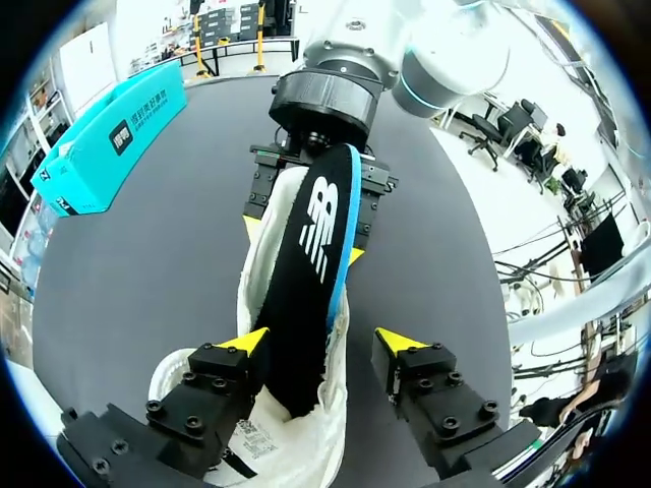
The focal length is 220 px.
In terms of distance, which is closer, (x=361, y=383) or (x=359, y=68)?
(x=359, y=68)

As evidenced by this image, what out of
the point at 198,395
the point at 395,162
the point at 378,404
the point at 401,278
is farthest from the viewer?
the point at 395,162

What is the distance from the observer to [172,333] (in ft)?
0.60

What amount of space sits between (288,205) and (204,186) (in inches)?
8.01

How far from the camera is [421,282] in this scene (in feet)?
0.82

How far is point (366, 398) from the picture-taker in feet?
0.59

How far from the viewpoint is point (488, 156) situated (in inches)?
82.72

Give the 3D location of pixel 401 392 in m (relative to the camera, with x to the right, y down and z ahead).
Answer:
(0.031, 0.058, 0.069)

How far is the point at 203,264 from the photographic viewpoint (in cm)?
22.6

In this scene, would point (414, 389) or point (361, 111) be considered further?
point (361, 111)

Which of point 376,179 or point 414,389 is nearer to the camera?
point 414,389

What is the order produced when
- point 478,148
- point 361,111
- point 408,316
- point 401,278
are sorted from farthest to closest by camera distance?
point 478,148
point 401,278
point 408,316
point 361,111

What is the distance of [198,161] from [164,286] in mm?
223

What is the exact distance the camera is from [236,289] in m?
0.22

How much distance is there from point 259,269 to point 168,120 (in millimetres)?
524

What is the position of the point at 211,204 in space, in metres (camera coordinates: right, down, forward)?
(-0.157, -0.062, 0.266)

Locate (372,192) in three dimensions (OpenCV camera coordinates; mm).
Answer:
(41, -47, 173)

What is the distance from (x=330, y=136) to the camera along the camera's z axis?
135mm

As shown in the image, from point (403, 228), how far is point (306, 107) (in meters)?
0.23

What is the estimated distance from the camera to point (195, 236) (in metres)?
0.24

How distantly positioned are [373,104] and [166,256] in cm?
27.8

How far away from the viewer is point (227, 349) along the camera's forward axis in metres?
0.08

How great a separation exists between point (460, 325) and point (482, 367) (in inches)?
3.08
